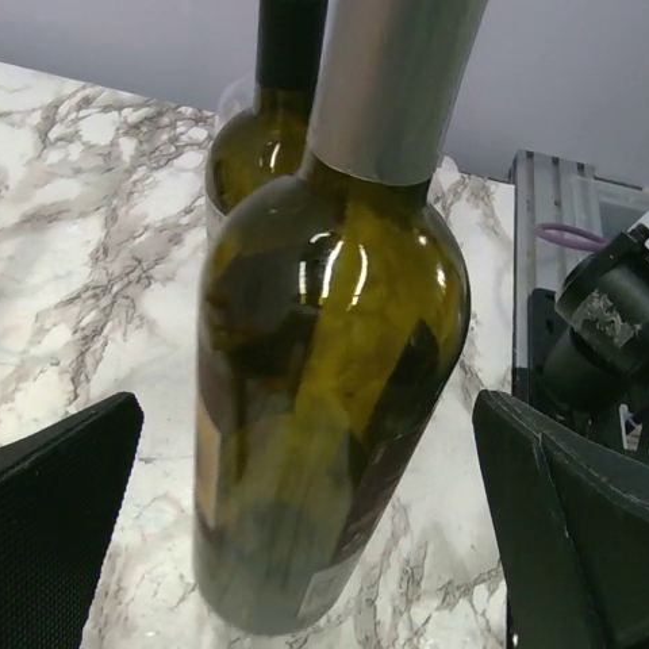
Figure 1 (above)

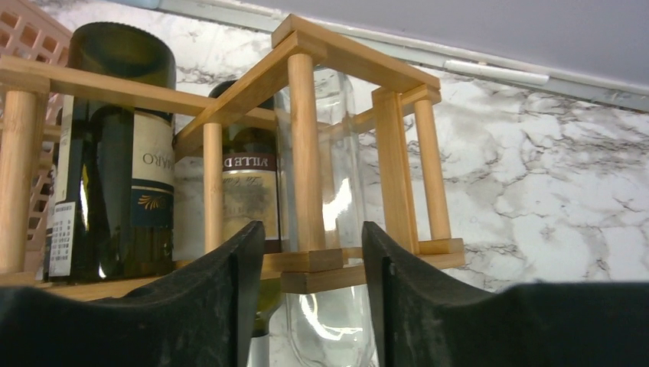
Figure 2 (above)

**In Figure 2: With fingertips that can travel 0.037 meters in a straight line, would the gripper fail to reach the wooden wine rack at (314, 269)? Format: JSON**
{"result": false}

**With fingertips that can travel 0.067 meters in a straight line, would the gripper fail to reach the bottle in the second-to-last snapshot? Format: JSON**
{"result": false}

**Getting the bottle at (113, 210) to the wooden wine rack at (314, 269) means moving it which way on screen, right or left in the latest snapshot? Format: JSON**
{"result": "right"}

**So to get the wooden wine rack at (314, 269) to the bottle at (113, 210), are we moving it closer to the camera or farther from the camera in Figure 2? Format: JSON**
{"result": "farther"}

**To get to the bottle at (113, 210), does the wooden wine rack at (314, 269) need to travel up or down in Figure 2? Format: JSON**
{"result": "up"}

